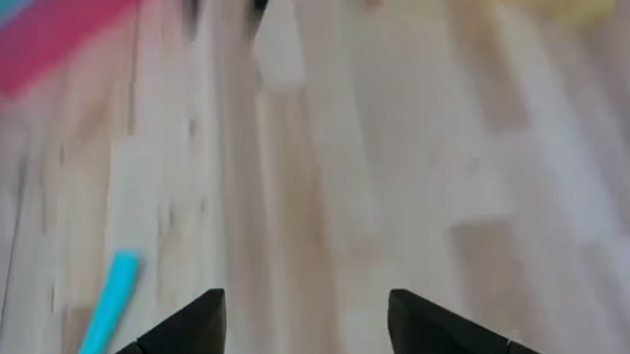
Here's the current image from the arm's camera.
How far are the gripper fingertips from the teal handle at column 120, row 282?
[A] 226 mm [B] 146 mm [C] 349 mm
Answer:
A
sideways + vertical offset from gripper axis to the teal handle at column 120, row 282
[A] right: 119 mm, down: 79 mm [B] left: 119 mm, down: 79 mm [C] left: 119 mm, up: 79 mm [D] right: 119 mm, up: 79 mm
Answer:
B
